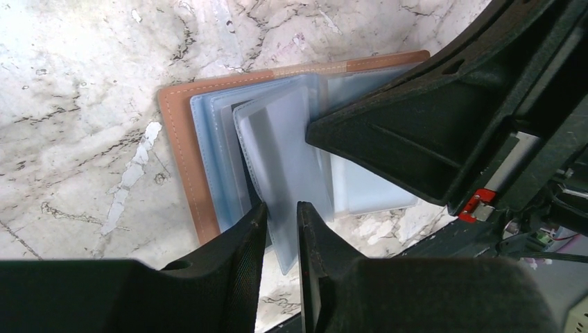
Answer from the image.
What distance is the spot at (294, 116) from the camera at? (in centimeters)
about 16.1 cm
So how far is the spot at (280, 94) from the spot at (294, 116)? (in centimeters)
about 1.4 cm
How far from the camera would you say the spot at (425, 232) is? (in centimeters)
about 27.5 cm
How far is the spot at (453, 76) from where the picture was taken? (in centimeters)
about 12.1 cm
